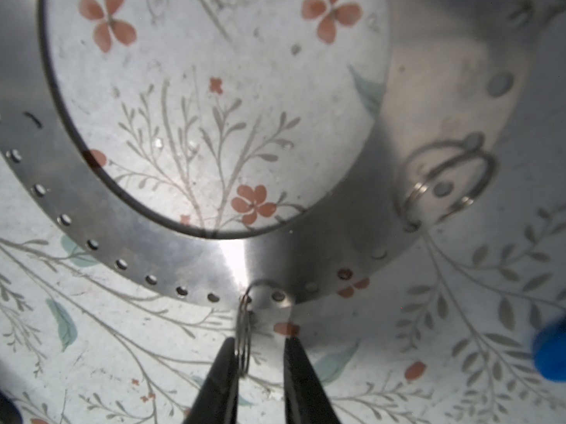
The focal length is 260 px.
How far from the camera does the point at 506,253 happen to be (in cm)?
8.2

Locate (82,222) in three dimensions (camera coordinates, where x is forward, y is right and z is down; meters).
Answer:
(0.082, -0.067, 0.003)

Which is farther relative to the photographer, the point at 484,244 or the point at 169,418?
the point at 169,418

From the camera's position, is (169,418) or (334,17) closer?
(334,17)

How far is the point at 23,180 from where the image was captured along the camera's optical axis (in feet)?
0.255

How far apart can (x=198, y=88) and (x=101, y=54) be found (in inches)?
1.06

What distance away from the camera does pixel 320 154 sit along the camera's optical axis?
0.072 meters

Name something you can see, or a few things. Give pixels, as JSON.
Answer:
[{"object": "small split ring", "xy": [242, 331]}]

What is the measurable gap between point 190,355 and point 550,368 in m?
0.124

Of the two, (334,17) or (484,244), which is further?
(484,244)

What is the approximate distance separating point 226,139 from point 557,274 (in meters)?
0.103

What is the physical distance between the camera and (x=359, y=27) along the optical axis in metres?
0.061

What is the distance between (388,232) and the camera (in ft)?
0.264

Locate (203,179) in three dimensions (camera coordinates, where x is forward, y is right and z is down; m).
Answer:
(0.076, -0.024, -0.009)

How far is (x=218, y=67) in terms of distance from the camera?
0.212 feet

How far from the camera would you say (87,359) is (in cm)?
10.9

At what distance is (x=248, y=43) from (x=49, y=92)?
0.186 ft

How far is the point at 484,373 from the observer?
0.329ft
